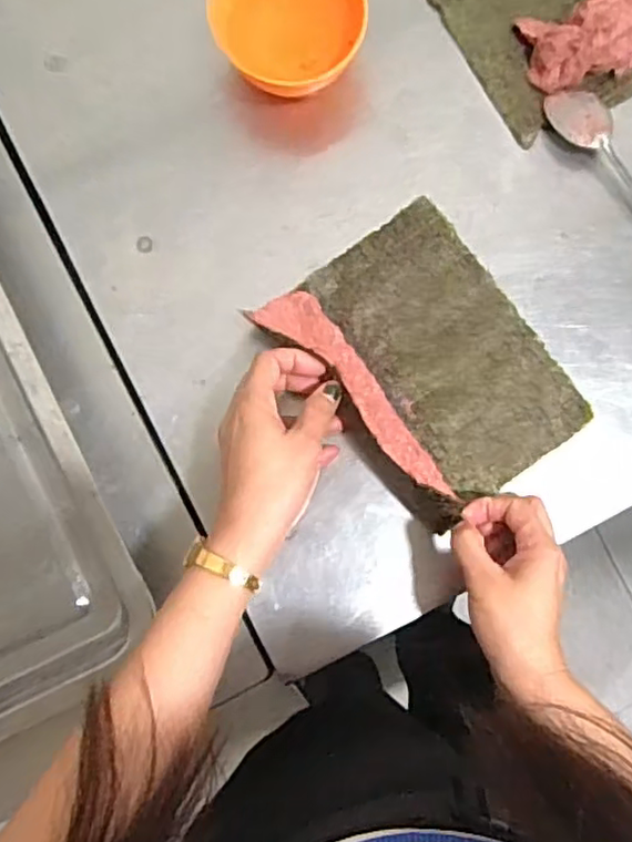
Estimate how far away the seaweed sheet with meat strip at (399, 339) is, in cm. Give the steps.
Endpoints: (336, 257), (509, 483)
Real span: about 19.4 cm
Span in the image = sqrt((509 - 336)^2 + (483 - 257)^2) = 285 px
Focal length: about 710 px
Depth = focal length * real span / span in the image = 710 * 19.4 / 285 = 48.3 cm
